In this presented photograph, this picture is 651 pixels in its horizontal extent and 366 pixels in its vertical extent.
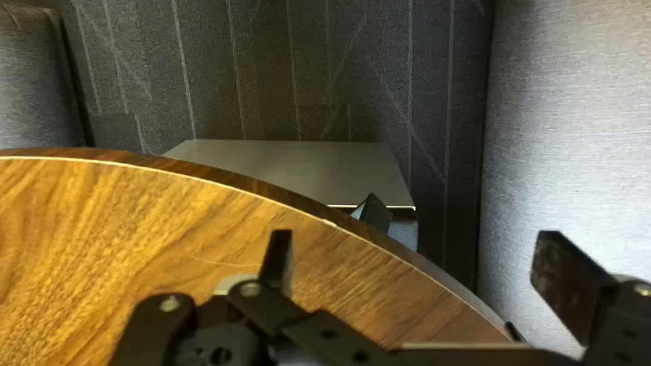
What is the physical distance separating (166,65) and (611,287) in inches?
52.93

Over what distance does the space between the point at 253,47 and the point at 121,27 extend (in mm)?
375

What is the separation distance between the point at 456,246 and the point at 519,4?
726 millimetres

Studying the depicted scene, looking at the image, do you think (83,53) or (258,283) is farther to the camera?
(83,53)

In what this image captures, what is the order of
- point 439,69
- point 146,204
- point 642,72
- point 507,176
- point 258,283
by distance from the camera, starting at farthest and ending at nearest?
point 439,69 → point 507,176 → point 642,72 → point 146,204 → point 258,283

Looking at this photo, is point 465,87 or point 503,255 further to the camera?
point 465,87

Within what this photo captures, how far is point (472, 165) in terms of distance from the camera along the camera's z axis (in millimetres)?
1330

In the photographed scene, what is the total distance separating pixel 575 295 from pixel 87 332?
26.7cm

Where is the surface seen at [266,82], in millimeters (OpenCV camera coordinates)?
(-169, -290, 1298)

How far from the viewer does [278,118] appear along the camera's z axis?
1333 mm

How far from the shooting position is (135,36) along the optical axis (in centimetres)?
127.9

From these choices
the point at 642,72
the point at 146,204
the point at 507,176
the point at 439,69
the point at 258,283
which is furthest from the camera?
the point at 439,69

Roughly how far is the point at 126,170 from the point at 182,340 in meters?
0.163

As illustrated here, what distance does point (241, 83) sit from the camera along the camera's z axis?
4.276ft

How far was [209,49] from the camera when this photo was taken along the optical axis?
1277 mm

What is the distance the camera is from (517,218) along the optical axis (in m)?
1.084

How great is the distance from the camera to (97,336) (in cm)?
27.2

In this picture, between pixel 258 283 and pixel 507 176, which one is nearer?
pixel 258 283

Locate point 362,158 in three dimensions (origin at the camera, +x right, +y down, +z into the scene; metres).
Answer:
(0.093, -0.060, 1.132)

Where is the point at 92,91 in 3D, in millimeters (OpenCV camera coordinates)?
(-688, -270, 1334)

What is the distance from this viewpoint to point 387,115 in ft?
4.288

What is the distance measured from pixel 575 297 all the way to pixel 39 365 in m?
0.307

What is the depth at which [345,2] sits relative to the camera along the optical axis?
121.8cm
